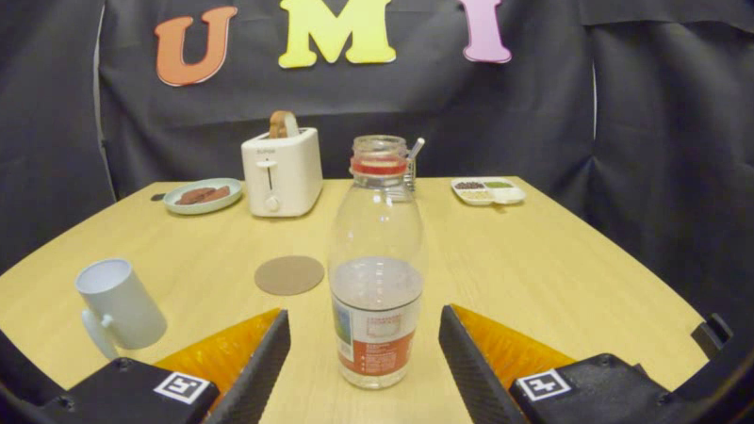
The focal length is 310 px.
Operator: Okay, the round brown coaster versus the small tray at (481, 190): which one's closer to the camera?
Robot: The round brown coaster.
Operator: Let me know the depth of the plate at (196, 209). I need it in inches. Spell it out.
Robot: Twenty-five inches.
